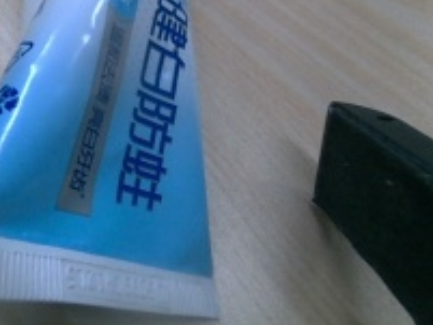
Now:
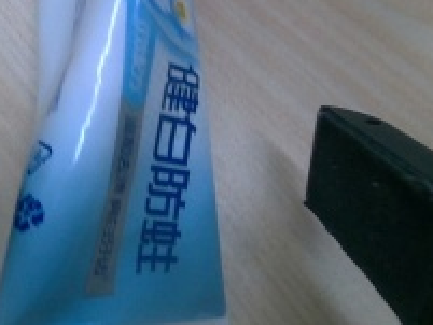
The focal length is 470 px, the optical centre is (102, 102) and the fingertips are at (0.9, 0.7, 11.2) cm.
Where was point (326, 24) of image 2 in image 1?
[312, 3]
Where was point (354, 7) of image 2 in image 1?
out of view
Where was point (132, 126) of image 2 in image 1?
[119, 37]
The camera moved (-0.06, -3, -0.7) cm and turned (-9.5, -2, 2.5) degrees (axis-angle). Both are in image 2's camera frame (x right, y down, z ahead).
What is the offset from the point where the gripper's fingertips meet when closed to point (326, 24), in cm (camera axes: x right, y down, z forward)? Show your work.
In image 1: (312, 3)
Lens distortion: small
Corrected for the turn = (312, 3) rotated by (9.5, 2, -2.5) degrees = (337, -95)
Parallax in y = -95 - 24 = -119 px
Pixels from centre = -95 - 102 = -197 px
Depth = (focal length · move down - pixels from centre · move ahead) / parallax = (470 · (-3) - (-197) · (-0.7)) / (-119) = (-1410 - 137.9) / (-119) = -1547.9 / (-119) = 13.0 cm
Right of the camera = (x - centre x) · depth / focal length = (326 - 102) · 13.0 / 470 = 6.2 cm
Down from the camera = (y - centre y) · depth / focal length = (24 - 102) · 13.0 / 470 = -2.2 cm
From the fingertips = (right, down, depth) - fingertips = (6.2, -2.2, 13.0) - (0.9, 0.7, 11.2) = (5.3, -2.9, 1.8) cm
Is that point where the fingertips would close? no
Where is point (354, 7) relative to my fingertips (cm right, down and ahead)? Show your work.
In image 1: out of view, so can't triangulate
Estimated depth ≈ 13.0 cm
Right of the camera = (x - centre x) · depth / focal length = (354 - 102) · 13.0 / 470 = 7.0 cm
Down from the camera = (y - centre y) · depth / focal length = (7 - 102) · 13.0 / 470 = -2.6 cm
From the fingertips = (right, down, depth) - fingertips = (7.0, -2.6, 13.0) - (0.9, 0.7, 11.2) = (6.1, -3.3, 1.8) cm
Is that point where the fingertips would close? no
